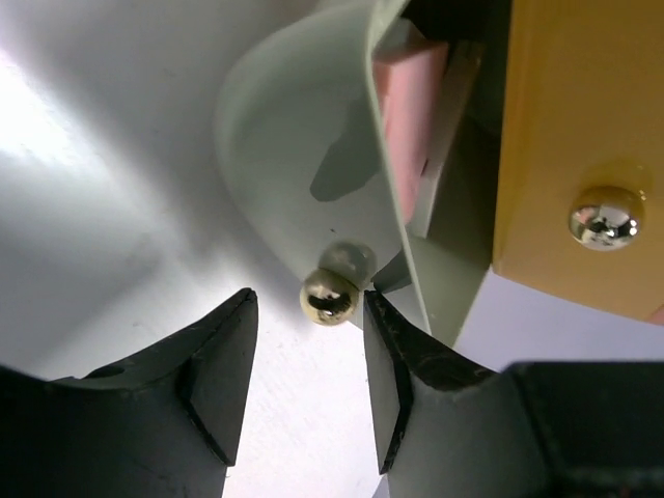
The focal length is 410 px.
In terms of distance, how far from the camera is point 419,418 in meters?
0.06

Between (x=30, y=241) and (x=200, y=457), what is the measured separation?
80mm

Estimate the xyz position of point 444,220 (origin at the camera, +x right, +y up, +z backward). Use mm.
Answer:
(73, 20, -247)

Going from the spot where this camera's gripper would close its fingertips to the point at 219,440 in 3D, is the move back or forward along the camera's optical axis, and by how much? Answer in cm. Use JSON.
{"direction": "back", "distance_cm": 5.0}

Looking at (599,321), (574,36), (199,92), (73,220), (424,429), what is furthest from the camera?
(599,321)

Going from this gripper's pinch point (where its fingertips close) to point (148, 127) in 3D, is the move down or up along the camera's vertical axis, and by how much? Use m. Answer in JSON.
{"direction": "up", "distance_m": 0.059}

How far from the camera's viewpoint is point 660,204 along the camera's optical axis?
13.7 cm

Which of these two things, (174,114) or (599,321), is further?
(599,321)

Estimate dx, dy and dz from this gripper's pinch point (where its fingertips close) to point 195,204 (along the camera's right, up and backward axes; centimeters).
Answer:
(-4.6, 3.6, -1.3)

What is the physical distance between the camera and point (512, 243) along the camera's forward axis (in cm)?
20.6

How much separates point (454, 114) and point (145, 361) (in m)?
0.15

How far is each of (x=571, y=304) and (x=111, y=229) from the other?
53.5 cm

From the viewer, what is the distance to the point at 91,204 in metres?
0.13

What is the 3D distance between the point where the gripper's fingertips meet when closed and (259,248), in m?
0.07

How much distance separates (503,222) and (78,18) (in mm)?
179

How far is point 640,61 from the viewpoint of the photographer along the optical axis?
0.329 feet

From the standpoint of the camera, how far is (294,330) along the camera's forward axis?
0.27 m

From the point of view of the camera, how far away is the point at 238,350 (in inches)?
4.65

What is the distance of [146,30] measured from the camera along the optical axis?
12.4cm

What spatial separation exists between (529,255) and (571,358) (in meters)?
0.47

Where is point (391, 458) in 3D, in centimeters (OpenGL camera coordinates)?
(1.5, -4.6, -9.0)

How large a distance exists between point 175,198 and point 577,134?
140 mm

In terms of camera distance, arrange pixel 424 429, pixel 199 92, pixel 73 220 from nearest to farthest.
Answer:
1. pixel 424 429
2. pixel 73 220
3. pixel 199 92

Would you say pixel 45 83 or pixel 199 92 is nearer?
pixel 45 83

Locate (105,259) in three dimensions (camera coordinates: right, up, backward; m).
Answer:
(-0.074, -0.002, -0.137)

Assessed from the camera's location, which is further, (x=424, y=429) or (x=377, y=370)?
(x=377, y=370)

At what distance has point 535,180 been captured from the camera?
15.5cm
